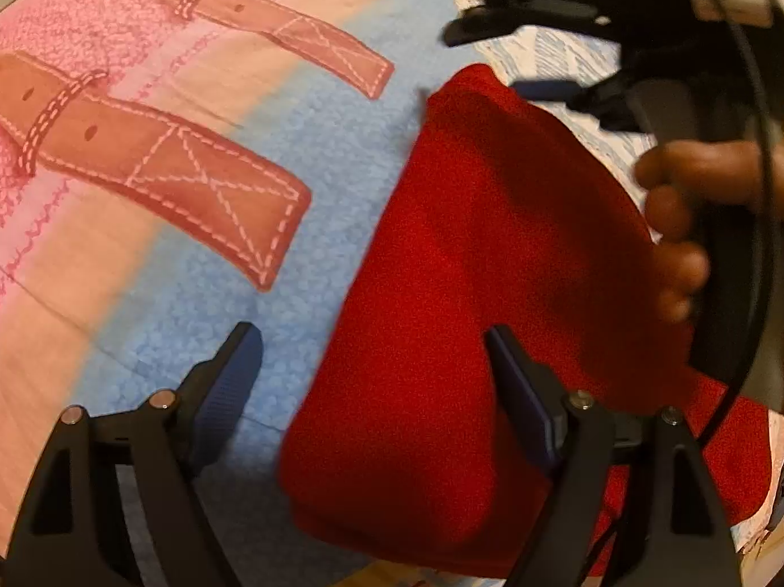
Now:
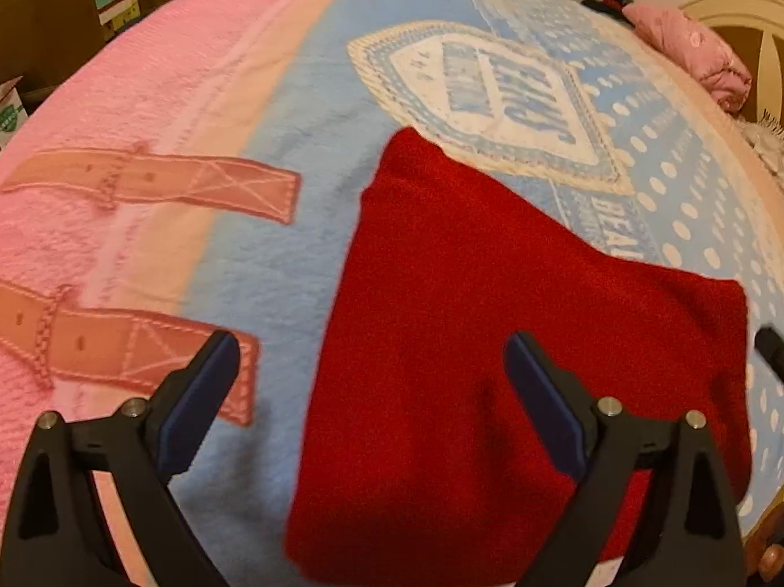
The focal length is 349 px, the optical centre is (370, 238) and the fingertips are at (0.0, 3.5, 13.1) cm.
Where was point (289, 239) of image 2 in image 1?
[370, 112]
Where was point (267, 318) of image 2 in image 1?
[327, 175]
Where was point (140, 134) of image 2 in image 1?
out of view
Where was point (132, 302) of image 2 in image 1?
[175, 107]
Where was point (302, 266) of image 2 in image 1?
[377, 140]
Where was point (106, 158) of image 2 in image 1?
out of view
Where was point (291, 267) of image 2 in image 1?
[367, 136]
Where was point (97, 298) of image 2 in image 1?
[133, 91]
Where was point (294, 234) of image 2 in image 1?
[377, 109]
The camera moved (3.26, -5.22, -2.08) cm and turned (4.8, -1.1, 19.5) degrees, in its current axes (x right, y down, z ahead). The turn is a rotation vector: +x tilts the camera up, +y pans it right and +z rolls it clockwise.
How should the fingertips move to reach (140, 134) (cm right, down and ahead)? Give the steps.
Same point in image 1: out of view, so can't triangulate
Estimated depth ~ 22.1 cm
Right of the camera ~ -18.0 cm
Down from the camera ~ -8.1 cm
From the fingertips = (right, down, depth) - fingertips = (-18.0, -8.1, 22.1) - (0.0, 3.5, 13.1) = (-18.0, -11.6, 9.0) cm
Between the fingers? no
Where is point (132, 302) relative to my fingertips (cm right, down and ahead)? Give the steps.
Same point in image 1: (175, 107)
Lens distortion: too large to triangulate
Estimated depth ~ 16.0 cm
Right of the camera ~ -13.3 cm
Down from the camera ~ 3.6 cm
From the fingertips = (right, down, depth) - fingertips = (-13.3, 3.6, 16.0) - (0.0, 3.5, 13.1) = (-13.3, 0.1, 2.9) cm
Between the fingers? no
